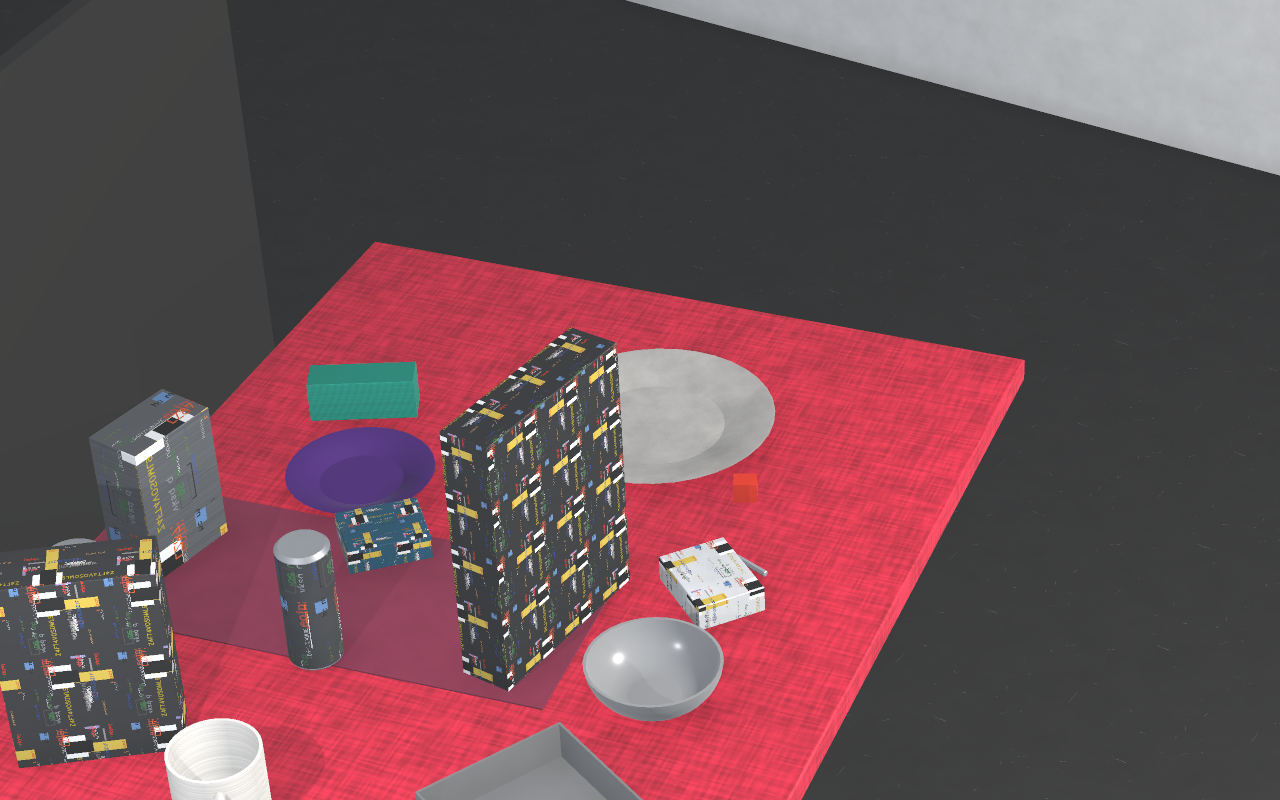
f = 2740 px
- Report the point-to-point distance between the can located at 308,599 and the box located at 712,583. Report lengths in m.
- The real-world distance between the can located at 308,599 and the box located at 712,583 is approximately 0.39 m.
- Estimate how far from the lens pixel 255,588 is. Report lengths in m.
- Measured from the camera, pixel 255,588 is 2.72 m away.
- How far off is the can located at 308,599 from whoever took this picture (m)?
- The scene depth at the can located at 308,599 is 2.56 m.
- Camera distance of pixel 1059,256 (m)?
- Along the camera's viewing axis, pixel 1059,256 is 4.67 m out.
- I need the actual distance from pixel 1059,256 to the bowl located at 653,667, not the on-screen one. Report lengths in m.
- Measured point to point, pixel 1059,256 and the bowl located at 653,667 are 2.25 m apart.
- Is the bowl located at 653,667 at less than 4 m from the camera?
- Yes
